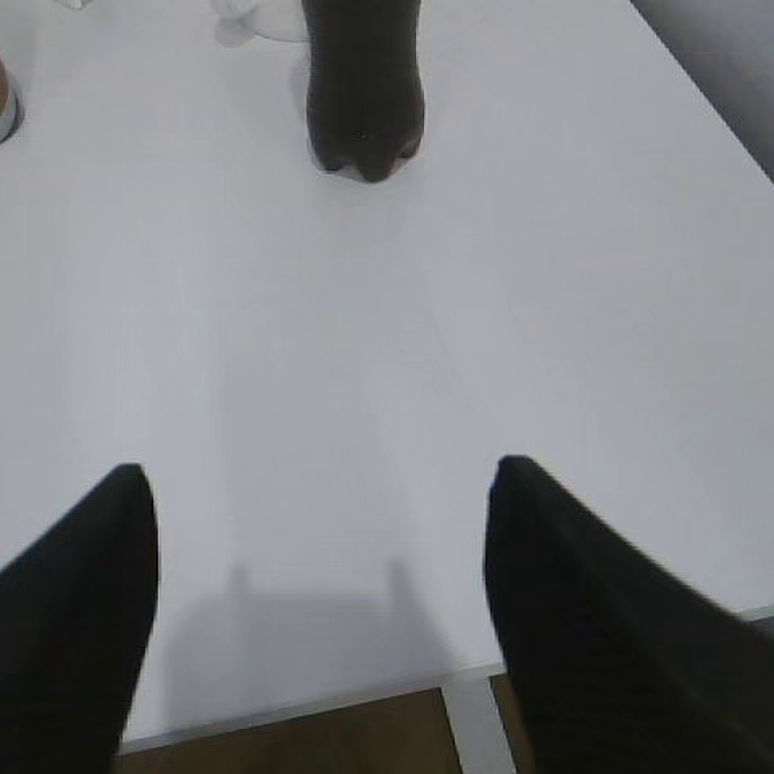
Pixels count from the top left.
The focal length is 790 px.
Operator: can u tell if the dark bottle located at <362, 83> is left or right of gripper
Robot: right
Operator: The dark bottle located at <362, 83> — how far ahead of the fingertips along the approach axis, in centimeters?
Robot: 27.2
